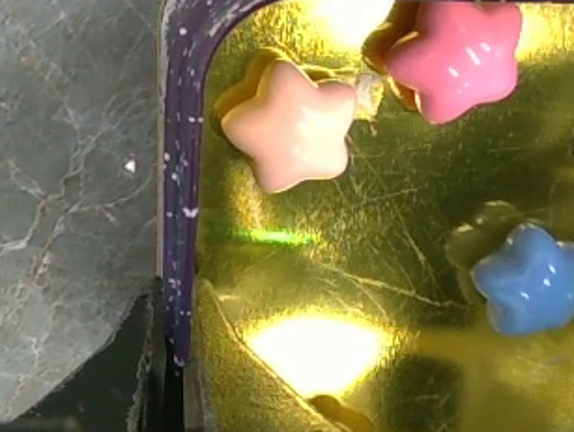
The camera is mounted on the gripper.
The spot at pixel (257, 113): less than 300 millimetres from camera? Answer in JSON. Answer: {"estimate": true}
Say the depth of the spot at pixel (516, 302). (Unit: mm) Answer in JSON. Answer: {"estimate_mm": 169}
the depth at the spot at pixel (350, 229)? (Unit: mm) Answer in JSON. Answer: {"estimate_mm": 168}
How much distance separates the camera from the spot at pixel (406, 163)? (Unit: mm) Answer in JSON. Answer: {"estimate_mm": 162}
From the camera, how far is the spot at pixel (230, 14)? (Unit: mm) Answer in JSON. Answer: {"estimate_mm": 96}
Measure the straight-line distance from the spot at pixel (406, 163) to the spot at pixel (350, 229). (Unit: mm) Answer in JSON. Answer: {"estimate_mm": 19}
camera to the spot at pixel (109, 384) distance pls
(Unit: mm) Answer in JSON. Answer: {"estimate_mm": 88}
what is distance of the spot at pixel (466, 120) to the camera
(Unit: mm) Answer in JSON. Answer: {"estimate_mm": 158}
